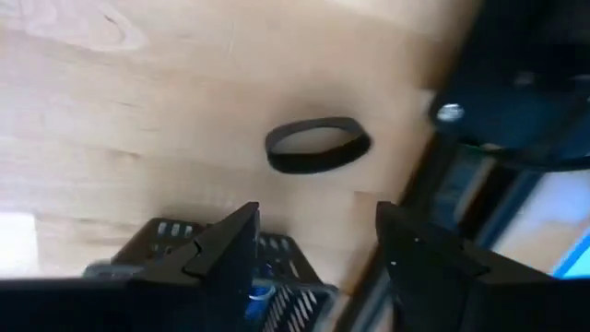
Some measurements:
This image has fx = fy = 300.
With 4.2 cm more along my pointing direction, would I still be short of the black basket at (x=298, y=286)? No
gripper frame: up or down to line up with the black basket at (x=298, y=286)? Down
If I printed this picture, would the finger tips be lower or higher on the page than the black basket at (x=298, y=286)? Higher
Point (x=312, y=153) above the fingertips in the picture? Yes
